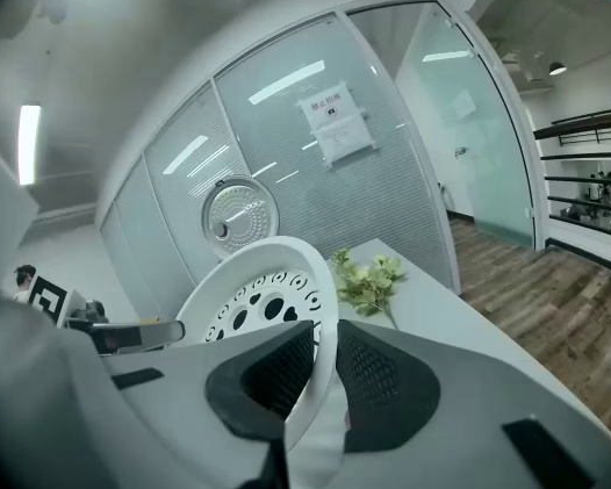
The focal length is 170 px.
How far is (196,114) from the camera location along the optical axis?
114.1 centimetres

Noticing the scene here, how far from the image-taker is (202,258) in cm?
151.7

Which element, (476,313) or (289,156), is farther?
(289,156)

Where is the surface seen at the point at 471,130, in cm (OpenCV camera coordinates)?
(153.5, -106.6, 103.0)

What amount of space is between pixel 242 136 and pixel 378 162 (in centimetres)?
96.1

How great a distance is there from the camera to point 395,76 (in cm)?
172.9

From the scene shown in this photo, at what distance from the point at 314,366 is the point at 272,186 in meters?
1.19

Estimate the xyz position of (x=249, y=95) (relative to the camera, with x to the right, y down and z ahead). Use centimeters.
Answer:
(-43.5, -106.0, 100.9)

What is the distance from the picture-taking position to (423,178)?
0.93 meters

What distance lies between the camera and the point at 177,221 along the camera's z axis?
148.4cm

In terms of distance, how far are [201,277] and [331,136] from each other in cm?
165.3

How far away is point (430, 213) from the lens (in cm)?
97.9

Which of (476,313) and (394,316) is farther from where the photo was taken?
(394,316)

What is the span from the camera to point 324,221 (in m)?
1.16

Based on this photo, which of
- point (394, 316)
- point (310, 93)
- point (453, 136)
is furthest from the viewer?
point (453, 136)

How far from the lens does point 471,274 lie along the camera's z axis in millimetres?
1151

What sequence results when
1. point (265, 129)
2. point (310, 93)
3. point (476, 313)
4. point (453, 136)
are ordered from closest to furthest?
point (476, 313) → point (310, 93) → point (265, 129) → point (453, 136)

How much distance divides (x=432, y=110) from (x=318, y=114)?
1.69m

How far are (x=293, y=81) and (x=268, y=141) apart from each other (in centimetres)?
45.0

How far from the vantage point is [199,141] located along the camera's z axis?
1.20 metres

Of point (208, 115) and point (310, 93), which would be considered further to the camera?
point (208, 115)

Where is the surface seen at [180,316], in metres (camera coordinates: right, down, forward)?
(-0.151, 0.087, 0.185)

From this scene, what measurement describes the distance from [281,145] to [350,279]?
100.1cm
